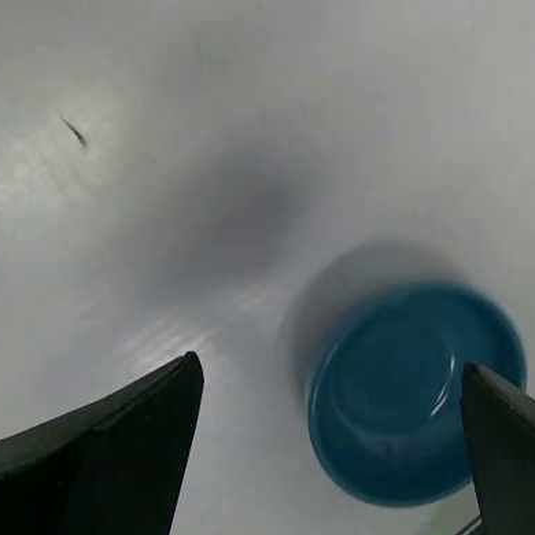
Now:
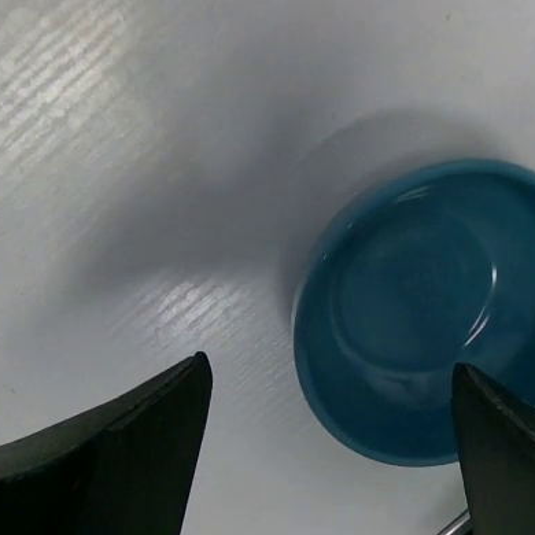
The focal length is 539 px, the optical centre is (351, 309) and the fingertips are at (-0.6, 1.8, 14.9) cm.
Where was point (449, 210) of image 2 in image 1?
[419, 314]
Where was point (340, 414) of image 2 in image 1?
[338, 464]
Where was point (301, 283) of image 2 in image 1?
[311, 367]
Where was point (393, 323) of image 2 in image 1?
[377, 396]
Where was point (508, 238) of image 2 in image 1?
[461, 336]
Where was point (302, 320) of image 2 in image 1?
[314, 391]
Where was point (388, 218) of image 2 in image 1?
[376, 319]
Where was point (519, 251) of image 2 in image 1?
[469, 346]
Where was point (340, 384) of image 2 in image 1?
[338, 444]
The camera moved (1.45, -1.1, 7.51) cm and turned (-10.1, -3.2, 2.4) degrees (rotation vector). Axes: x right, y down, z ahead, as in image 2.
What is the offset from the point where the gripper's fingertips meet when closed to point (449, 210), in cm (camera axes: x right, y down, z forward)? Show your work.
In image 1: (419, 314)
Lens distortion: small
Corrected for the turn = (419, 314) rotated by (10.1, 3.2, -2.4) degrees = (449, 214)
Disparity in y = 214 - 210 = 4 px, too small to triangulate
Depth ≈ 20.5 cm
Right of the camera = (x - centre x) × depth / focal length = (449 - 351) × 20.5 / 539 = 3.7 cm
Down from the camera = (y - centre y) × depth / focal length = (210 - 309) × 20.5 / 539 = -3.8 cm
From the fingertips = (right, down, depth) - fingertips = (3.7, -3.8, 20.5) - (-0.6, 1.8, 14.9) = (4.3, -5.6, 5.6) cm
Between the fingers? no
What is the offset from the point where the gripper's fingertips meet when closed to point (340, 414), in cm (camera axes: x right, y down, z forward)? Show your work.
In image 1: (338, 464)
Lens distortion: small
Corrected for the turn = (338, 464) rotated by (10.1, 3.2, -2.4) degrees = (372, 365)
Disparity in y = 365 - 414 = -49 px
Pixels from centre = 365 - 309 = 56 px
Depth = (focal length × move down - pixels from centre × move ahead) / disparity = (539 × (-1.1) - 56 × 7.51) / (-49) = (-592.9 - 420.56) / (-49) = -1013.46 / (-49) = 20.7 cm
Right of the camera = (x - centre x) × depth / focal length = (340 - 351) × 20.7 / 539 = -0.4 cm
Down from the camera = (y - centre y) × depth / focal length = (414 - 309) × 20.7 / 539 = 4.0 cm
From the fingertips = (right, down, depth) - fingertips = (-0.4, 4.0, 20.7) - (-0.6, 1.8, 14.9) = (0.2, 2.2, 5.8) cm
Between the fingers? no
